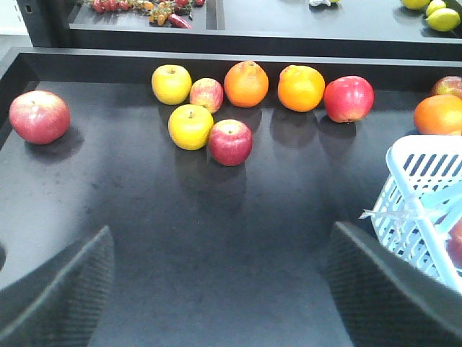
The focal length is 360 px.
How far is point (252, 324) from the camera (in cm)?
45.2
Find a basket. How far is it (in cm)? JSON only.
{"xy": [417, 207], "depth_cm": 40.2}
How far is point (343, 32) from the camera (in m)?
0.995
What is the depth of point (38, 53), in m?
0.725
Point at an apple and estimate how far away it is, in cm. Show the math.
Position in the image: (39, 113)
Edges: (27, 92), (52, 141)
Size in the image = sqrt((52 - 27)^2 + (141 - 92)^2) = 55 px
Actual size: about 9.0 cm
Distance = focal length * actual size / size in the image = 360 * 9.0 / 55 = 58.9 cm
